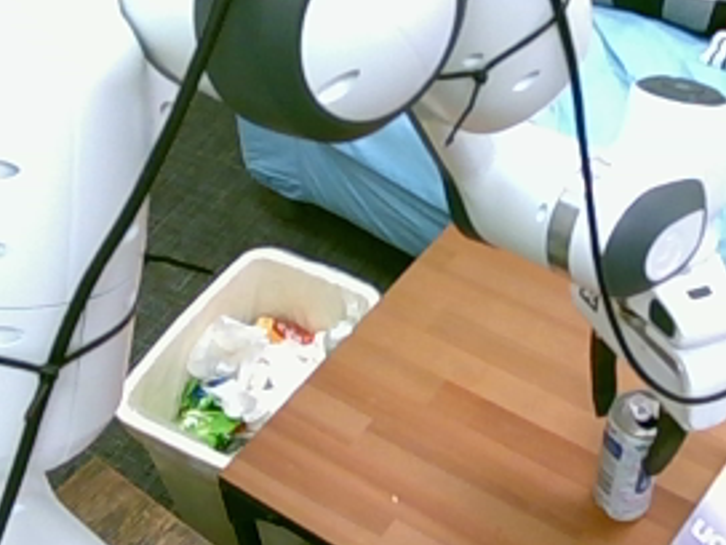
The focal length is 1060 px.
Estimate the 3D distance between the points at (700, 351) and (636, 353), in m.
0.090
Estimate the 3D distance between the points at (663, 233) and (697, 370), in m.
0.137
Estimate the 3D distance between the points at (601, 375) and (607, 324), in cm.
6.8
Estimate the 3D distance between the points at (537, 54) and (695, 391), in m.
0.375
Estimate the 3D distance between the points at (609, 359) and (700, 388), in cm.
15.6
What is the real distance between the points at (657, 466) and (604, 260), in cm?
27.9
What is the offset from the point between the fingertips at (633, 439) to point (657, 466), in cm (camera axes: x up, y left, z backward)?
-1.7, -1.1, 4.7
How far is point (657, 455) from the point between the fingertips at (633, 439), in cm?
6.0
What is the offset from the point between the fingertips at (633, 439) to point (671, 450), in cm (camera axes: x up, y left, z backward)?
-0.1, -2.0, 5.8
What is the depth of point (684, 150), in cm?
73.6
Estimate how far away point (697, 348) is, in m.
0.800
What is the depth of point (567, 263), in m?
0.734
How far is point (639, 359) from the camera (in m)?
0.881
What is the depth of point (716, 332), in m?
0.791
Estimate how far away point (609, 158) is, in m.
0.730
